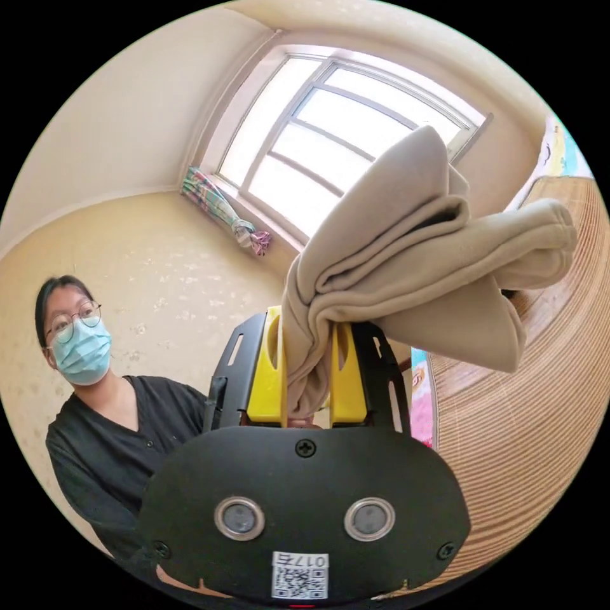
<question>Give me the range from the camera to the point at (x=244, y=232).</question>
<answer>172.2 cm.</answer>
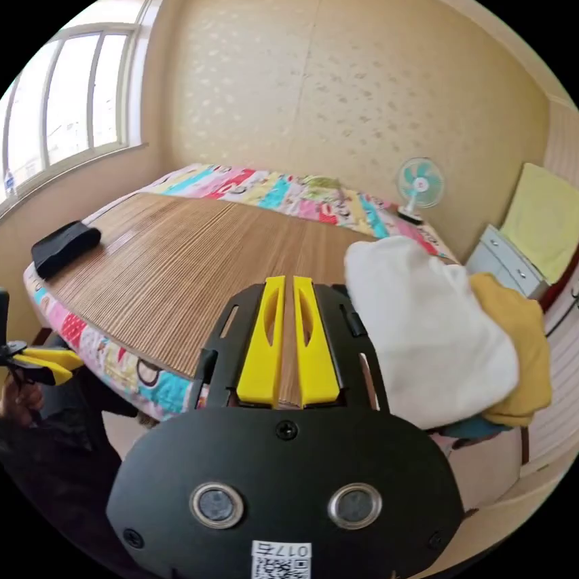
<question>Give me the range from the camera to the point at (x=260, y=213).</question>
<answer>103.5 cm.</answer>
